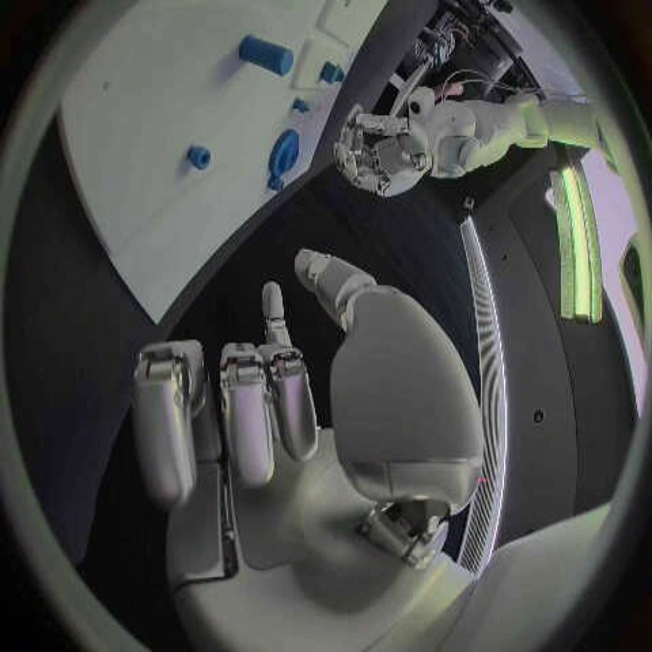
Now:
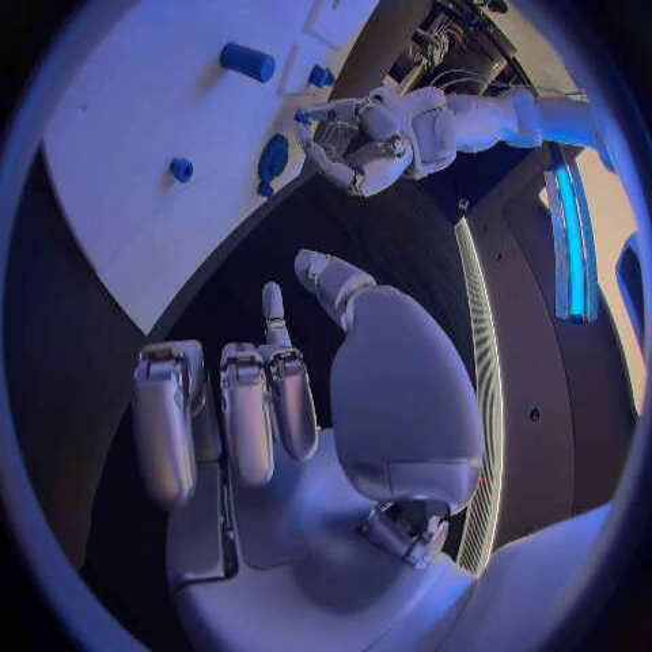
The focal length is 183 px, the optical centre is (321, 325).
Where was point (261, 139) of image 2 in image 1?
[273, 133]
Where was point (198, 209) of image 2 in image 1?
[213, 198]
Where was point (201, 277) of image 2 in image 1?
[212, 268]
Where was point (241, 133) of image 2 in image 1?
[255, 126]
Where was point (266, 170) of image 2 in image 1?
[277, 164]
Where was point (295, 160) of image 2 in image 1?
[305, 156]
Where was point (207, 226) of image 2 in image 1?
[220, 216]
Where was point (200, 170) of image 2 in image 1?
[217, 158]
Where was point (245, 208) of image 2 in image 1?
[256, 200]
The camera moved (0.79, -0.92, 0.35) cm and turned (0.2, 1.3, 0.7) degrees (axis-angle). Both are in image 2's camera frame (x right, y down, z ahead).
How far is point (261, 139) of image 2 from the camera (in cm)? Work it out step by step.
Same point in image 1: (273, 133)
Lens distortion: too large to triangulate
Depth ≈ 17.7 cm
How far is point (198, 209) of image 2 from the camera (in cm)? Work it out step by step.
Same point in image 1: (213, 198)
Lens distortion: too large to triangulate
Depth ≈ 15.5 cm
